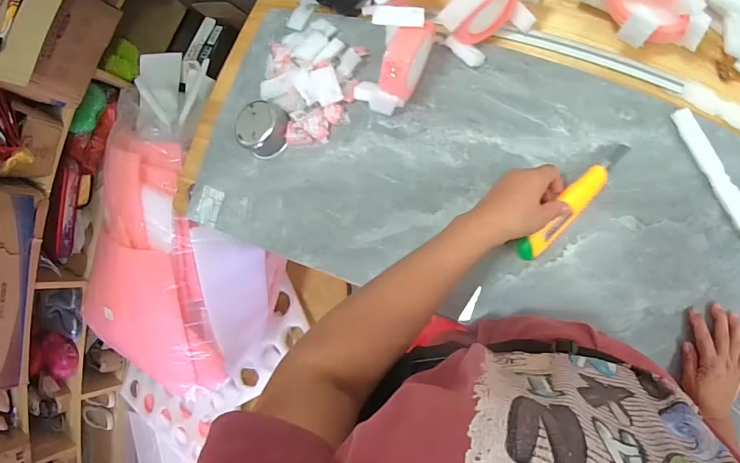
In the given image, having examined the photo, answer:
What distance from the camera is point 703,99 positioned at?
46.4 centimetres

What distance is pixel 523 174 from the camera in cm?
44.0

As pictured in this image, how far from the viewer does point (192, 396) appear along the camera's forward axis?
1.159 m

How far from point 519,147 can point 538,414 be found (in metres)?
0.406

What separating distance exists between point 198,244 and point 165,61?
0.540 m

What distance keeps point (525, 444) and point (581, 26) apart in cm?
56.8

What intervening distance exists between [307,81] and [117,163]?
0.668 meters

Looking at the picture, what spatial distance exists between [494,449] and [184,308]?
3.347ft

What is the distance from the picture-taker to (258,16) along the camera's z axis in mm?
687

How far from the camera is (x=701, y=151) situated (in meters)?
0.448

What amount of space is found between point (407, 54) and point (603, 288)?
353 mm

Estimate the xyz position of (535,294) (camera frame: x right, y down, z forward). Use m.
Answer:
(0.194, 0.073, 0.511)

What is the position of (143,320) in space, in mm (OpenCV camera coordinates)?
(-613, 205, 1097)

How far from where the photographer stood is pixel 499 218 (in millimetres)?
403

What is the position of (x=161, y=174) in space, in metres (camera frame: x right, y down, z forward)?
(-0.456, -0.132, 0.915)

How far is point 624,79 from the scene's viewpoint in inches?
19.69

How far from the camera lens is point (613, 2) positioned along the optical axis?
0.448 metres

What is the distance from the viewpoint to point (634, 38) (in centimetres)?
42.6
